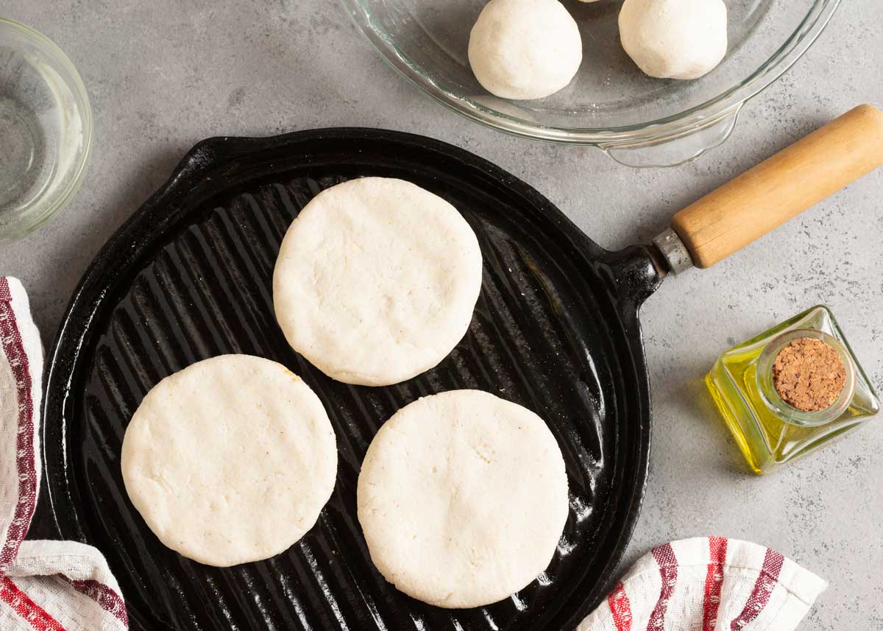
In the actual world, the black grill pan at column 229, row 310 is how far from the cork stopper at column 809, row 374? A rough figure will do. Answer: Somewhere around 26 centimeters.
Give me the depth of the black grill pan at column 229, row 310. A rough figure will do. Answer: It's roughly 55 centimeters from the lens.
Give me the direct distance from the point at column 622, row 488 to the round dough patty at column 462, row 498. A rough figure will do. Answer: approx 7 centimeters
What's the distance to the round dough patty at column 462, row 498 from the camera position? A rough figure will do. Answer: 52 centimeters, roughly.
